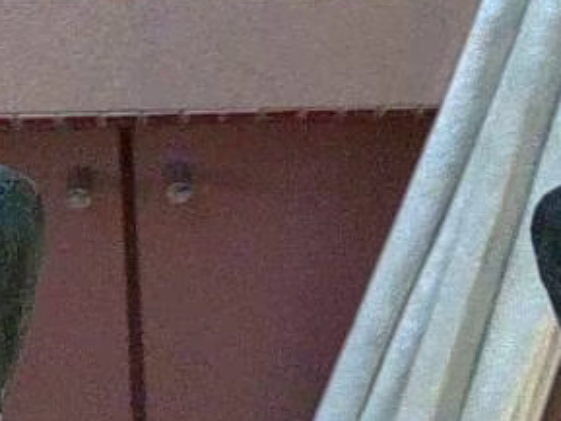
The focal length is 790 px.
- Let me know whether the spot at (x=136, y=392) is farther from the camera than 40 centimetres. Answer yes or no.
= Yes
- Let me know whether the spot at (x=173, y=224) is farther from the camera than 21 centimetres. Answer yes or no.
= Yes
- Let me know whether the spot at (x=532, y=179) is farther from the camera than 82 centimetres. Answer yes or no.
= No
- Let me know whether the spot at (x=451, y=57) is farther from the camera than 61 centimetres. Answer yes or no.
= No
